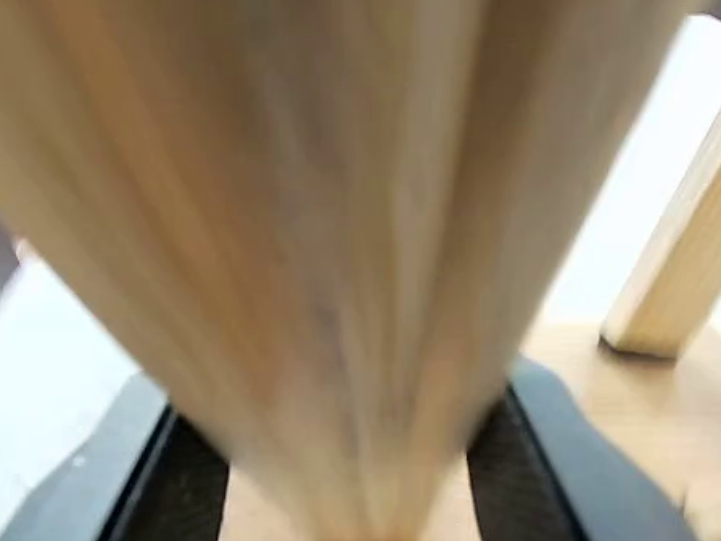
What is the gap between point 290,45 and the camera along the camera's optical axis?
1.67 inches

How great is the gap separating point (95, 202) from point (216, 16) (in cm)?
2.0

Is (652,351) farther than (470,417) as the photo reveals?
Yes

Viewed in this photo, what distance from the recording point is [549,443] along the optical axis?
0.061 meters

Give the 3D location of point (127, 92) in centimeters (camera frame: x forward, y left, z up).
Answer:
(4.4, 2.0, 1.5)

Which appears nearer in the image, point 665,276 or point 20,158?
point 20,158

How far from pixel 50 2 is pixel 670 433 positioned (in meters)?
0.215

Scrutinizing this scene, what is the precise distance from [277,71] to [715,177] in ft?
0.608

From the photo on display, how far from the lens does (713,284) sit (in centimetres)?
19.1

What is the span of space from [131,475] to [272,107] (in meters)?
0.045

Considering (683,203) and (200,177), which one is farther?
(683,203)

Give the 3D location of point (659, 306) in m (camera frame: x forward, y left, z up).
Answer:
(0.198, -0.121, -0.015)

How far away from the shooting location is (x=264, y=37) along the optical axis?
0.042 m

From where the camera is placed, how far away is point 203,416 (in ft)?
0.216

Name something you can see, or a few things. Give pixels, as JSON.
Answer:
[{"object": "leg", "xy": [295, 195]}]

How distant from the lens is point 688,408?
0.189 metres

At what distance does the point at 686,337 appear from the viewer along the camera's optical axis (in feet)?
0.669

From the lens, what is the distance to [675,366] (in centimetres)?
20.5
